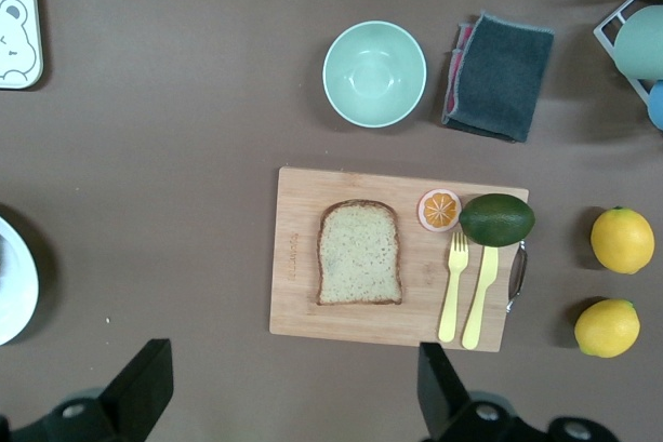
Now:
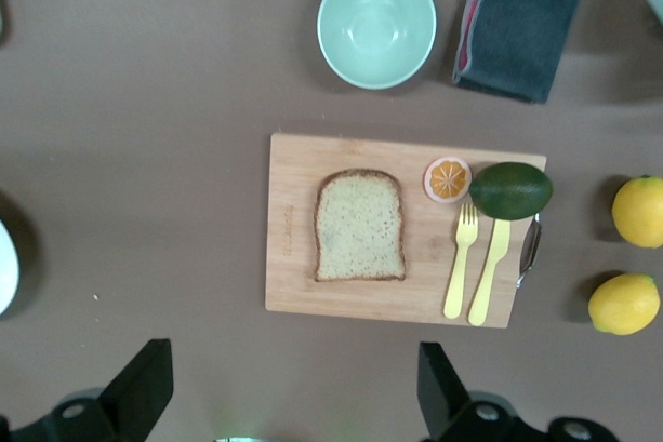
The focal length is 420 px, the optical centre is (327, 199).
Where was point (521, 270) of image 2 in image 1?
[510, 296]
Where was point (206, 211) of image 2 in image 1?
[216, 238]
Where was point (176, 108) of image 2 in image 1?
[194, 144]
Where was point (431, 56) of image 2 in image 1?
[422, 100]
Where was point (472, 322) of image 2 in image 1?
[465, 346]
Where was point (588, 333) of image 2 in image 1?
[576, 357]
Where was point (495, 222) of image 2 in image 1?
[484, 249]
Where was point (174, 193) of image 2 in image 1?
[188, 222]
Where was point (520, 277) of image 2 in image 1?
[509, 302]
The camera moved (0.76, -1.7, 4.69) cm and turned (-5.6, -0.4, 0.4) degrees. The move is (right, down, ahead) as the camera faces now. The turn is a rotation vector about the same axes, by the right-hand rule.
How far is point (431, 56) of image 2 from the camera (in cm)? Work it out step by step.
In image 1: (422, 100)
Lens distortion: small
Without the rotation = (422, 100) rotated by (5.6, 0.4, -0.4) degrees = (427, 55)
Shift in x = 427 - 431 = -4 px, too small to triangulate
Estimated depth ≈ 48.1 cm
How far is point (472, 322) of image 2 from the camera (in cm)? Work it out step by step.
In image 1: (465, 346)
Lens distortion: small
Without the rotation = (465, 346) rotated by (5.6, 0.4, -0.4) degrees = (465, 301)
Shift in y = 301 - 322 = -21 px
Pixels from centre = 301 - 199 = 102 px
Depth = (focal length · move down - pixels from centre · move ahead) / shift = (420 · (-1.7) - 102 · 4.69) / (-21) = (-714 - 478.38) / (-21) = -1192.38 / (-21) = 56.8 cm
